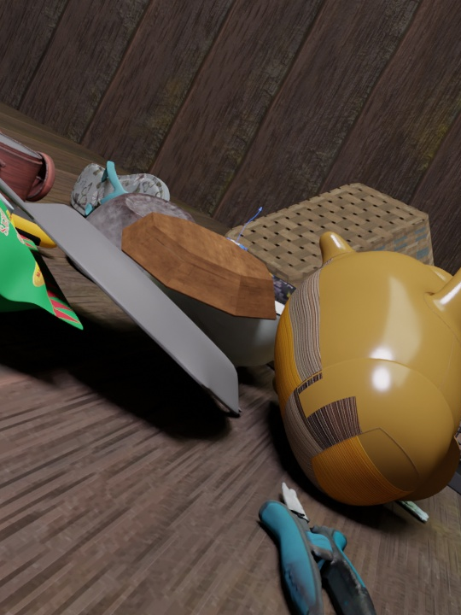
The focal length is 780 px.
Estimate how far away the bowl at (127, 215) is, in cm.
78.5
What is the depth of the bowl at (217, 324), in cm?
68.8
